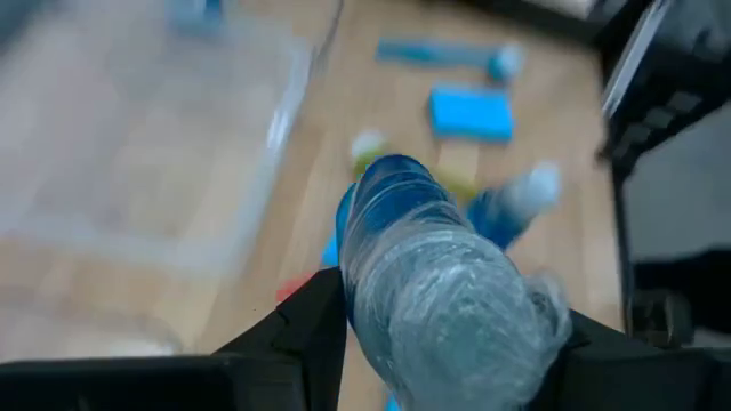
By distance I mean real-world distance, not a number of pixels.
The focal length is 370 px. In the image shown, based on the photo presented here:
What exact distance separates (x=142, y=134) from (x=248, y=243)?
167 millimetres

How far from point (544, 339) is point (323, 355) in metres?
0.041

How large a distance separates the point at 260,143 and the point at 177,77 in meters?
0.130

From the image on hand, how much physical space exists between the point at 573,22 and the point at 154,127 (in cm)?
63.4

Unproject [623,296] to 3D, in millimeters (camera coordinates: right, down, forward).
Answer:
(287, 98, 413)

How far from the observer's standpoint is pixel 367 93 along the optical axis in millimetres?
467

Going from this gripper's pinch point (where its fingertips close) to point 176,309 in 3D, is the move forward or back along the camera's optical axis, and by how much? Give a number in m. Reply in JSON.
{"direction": "forward", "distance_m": 0.213}

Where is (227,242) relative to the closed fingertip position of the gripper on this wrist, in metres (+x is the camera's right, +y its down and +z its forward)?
(-0.146, 0.013, 0.246)

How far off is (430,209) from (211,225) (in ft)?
1.066

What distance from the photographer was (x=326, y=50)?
1.589ft

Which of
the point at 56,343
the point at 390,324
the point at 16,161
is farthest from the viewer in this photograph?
the point at 16,161

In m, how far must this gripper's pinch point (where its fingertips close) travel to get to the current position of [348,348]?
0.252

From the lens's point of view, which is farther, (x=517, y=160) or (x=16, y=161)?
(x=517, y=160)

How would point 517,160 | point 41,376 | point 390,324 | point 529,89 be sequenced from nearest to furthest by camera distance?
point 41,376
point 390,324
point 517,160
point 529,89

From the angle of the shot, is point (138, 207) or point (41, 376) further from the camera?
point (138, 207)

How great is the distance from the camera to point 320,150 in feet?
1.374

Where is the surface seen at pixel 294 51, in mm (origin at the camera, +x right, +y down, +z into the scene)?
(-96, -202, 473)

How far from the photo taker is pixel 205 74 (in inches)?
16.98

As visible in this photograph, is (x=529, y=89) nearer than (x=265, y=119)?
No

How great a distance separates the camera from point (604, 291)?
1.351 ft

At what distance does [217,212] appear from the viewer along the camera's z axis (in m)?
0.366

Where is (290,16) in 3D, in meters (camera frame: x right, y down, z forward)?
(-0.106, -0.262, 0.498)

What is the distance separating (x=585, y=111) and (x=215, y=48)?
1.680ft

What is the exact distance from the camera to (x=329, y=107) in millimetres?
447

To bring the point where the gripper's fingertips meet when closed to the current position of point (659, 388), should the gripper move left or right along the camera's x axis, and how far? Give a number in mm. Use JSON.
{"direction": "right", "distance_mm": 23}

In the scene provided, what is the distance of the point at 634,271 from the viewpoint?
0.429 meters

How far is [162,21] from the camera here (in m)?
0.451
